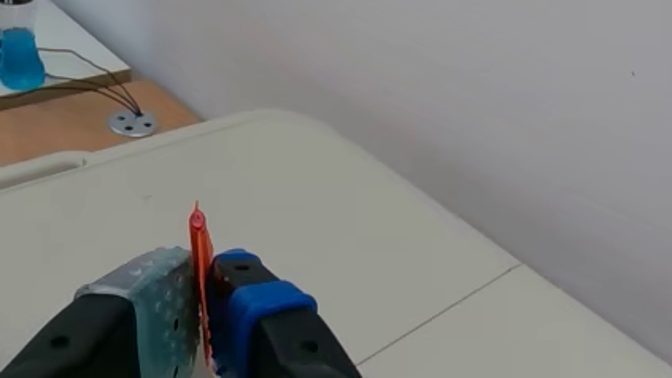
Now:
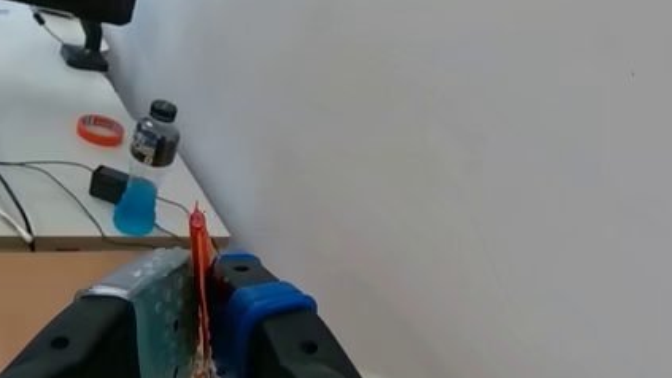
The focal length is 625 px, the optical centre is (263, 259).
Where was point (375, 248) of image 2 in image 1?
[261, 13]
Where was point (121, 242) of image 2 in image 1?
[16, 97]
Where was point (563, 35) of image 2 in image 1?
out of view
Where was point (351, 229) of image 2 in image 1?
[234, 5]
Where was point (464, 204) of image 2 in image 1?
out of view
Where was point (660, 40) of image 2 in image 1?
out of view
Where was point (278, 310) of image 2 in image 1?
on the gripper
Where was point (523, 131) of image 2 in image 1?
out of view
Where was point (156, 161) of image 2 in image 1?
out of view
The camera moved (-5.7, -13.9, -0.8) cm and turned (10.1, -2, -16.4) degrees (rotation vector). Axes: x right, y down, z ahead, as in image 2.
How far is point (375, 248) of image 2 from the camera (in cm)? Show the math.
Same point in image 1: (261, 13)
Lens distortion: small
With the camera's turn undone = (261, 13) rotated by (-10.1, 2, 16.4) degrees = (333, 143)
Parallax in y = 143 - 248 = -105 px
Pixels from centre = 143 - 259 = -116 px
Depth = (focal length * move down - pixels from centre * move ahead) / parallax = (625 * (-13.9) - (-116) * (-0.8)) / (-105) = (-8687.5 - 92.8) / (-105) = -8780.3 / (-105) = 83.6 cm
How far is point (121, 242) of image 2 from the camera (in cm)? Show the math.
Same point in image 1: (16, 97)
Lens distortion: small
With the camera's turn undone = (16, 97) rotated by (-10.1, 2, 16.4) degrees = (87, 154)
Parallax in y = 154 - 242 = -88 px
Pixels from centre = 154 - 259 = -105 px
Depth = (focal length * move down - pixels from centre * move ahead) / parallax = (625 * (-13.9) - (-105) * (-0.8)) / (-88) = (-8687.5 - 84) / (-88) = -8771.5 / (-88) = 99.7 cm
